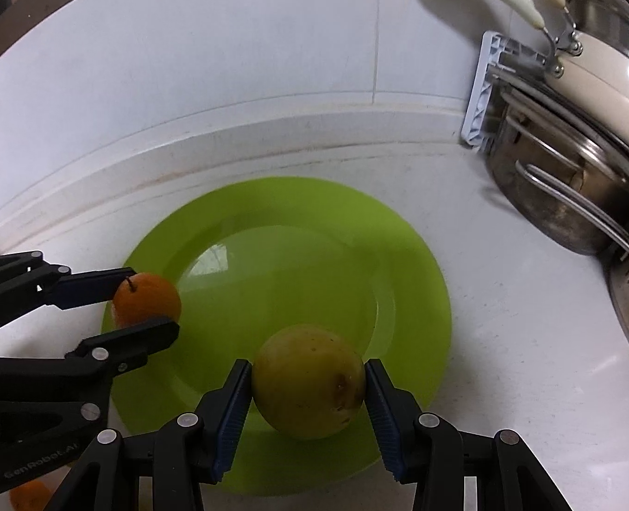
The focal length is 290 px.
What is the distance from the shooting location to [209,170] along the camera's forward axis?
0.940 ft

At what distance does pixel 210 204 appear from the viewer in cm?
21.7

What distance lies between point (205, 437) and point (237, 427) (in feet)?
0.063

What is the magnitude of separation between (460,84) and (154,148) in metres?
0.364

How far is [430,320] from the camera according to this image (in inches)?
5.85

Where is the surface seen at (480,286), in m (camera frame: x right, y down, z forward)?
(0.123, 0.020, 0.185)

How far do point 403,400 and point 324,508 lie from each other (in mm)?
80

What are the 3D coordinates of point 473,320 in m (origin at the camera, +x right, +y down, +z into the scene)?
(0.107, 0.041, 0.167)

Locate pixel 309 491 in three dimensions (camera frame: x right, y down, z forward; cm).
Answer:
(-0.2, 11.6, 10.5)

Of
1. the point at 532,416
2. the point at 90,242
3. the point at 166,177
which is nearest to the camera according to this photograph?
the point at 532,416

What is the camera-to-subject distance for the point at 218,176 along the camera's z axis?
0.277 metres

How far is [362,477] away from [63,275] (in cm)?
18.9

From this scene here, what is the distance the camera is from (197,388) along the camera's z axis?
136 mm

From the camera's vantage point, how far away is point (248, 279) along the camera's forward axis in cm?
18.6

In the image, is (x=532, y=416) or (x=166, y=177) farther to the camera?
(x=166, y=177)

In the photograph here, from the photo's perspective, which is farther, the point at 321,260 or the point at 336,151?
the point at 336,151

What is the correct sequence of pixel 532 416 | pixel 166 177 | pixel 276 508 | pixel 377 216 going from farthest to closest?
pixel 166 177 → pixel 377 216 → pixel 532 416 → pixel 276 508

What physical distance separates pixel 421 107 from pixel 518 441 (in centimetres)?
34.2

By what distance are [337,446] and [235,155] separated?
0.923 feet

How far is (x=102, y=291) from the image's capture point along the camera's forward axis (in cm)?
12.4

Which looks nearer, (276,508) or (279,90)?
(276,508)

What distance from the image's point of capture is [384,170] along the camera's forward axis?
0.277m

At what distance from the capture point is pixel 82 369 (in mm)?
71
